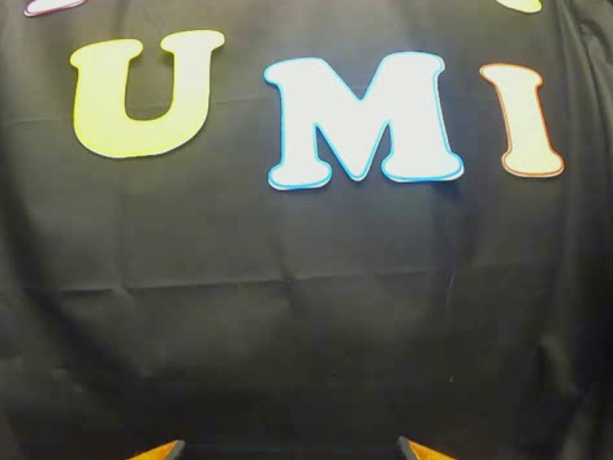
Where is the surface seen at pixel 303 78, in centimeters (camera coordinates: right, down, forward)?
(-0.4, -33.5, 77.5)

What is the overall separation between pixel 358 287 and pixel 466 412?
1.283 feet

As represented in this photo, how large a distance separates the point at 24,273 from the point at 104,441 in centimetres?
43.7

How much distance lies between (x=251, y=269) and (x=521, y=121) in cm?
65.0

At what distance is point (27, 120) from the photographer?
0.727 m

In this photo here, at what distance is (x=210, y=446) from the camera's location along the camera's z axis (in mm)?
739

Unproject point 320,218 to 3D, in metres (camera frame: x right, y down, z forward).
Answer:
(0.025, -0.025, 0.759)

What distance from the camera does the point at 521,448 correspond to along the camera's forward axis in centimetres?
79.1

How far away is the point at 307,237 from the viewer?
757 millimetres

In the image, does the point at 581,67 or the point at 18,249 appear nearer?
the point at 18,249

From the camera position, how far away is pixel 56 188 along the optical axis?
73.5 centimetres

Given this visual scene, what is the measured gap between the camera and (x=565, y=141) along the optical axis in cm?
81.0

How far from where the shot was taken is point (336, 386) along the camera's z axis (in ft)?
2.450

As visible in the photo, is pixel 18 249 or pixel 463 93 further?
pixel 463 93

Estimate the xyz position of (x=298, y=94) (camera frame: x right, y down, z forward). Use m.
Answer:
(-0.014, -0.296, 0.773)

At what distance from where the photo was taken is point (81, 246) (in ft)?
2.413

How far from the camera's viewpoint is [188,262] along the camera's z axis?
2.464 ft

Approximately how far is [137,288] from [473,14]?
3.280 ft

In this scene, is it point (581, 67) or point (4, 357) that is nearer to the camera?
point (4, 357)

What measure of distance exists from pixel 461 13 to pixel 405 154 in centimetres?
46.4

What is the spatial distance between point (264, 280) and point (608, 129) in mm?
832
